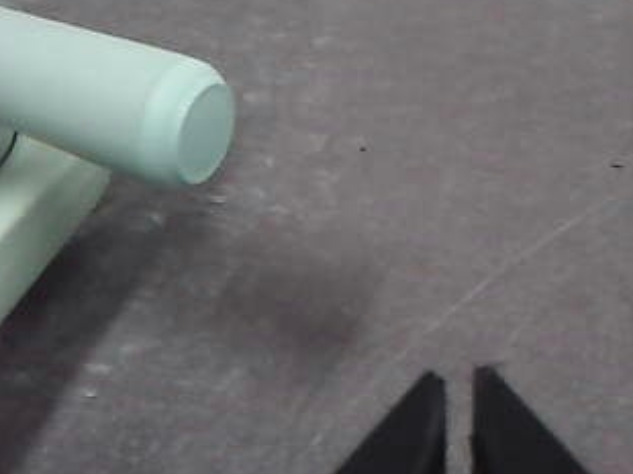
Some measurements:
The distance from the camera to pixel [197, 95] comes out to 21.5 centimeters.
A straight line from pixel [307, 9] to pixel [192, 5] would be 6.9 centimeters long.
A straight line from pixel [321, 391] to pixel [174, 348] would be 5.2 centimeters long.
The camera is separated from pixel [101, 5] by 55.7 centimeters.
